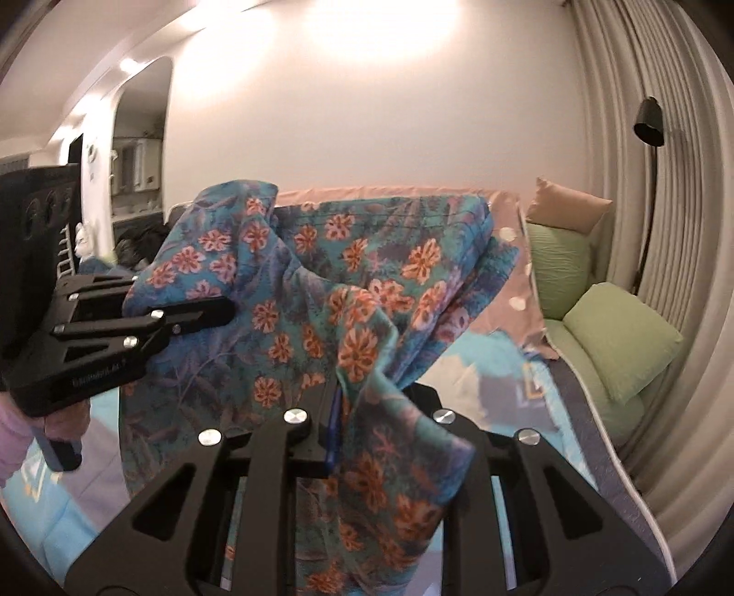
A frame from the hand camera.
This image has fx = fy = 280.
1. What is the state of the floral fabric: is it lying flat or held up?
The floral fabric is held up and hangs in loose folds.
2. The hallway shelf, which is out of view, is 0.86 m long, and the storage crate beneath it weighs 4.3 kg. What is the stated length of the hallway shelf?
The stated length of the hallway shelf is 0.86 m.
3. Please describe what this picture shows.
Black mechanical grippers hold up a floral-patterned fabric in a furnished room with pale walls, cushions and long curtains.
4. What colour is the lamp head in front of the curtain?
Black
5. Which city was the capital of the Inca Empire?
Cusco was the capital of the Inca Empire.
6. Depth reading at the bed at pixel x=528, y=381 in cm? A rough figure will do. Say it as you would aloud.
fifty-five centimetres
